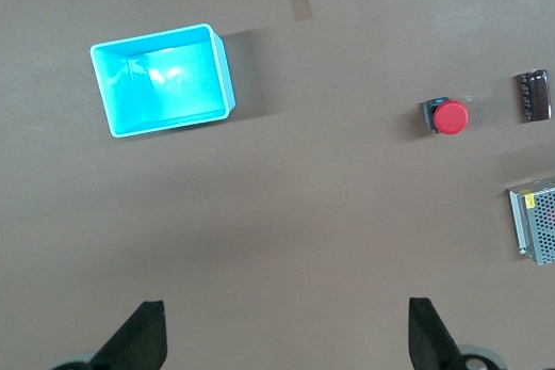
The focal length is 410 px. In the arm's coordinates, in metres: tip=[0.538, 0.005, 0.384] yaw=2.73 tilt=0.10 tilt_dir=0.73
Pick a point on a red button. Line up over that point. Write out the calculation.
Red button: pixel (451, 116)
Spot straight below the gripper: (320, 144)
Gap right in the picture ≈ 0.152 m
Gap up in the picture ≈ 0.042 m
Picture right, in the arm's axes = (cos(yaw), sin(yaw)) = (cos(2.73), sin(2.73)) = (-0.916, 0.400)
Picture up, in the arm's axes = (-sin(yaw), cos(yaw)) = (-0.400, -0.916)
Move = gap right × picture right + gap up × picture up = 0.152 × (-0.916, 0.400) + 0.042 × (-0.400, -0.916) = (-0.156, 0.022) m
New position = tip + move = (0.538, 0.005) + (-0.156, 0.022) = (0.382, 0.027) m
Distance to move = √((-0.156)² + 0.022²) = 0.158 m
Lined up to begin with (within 0.02 m)? 0.158 ≥ 0.02, so no
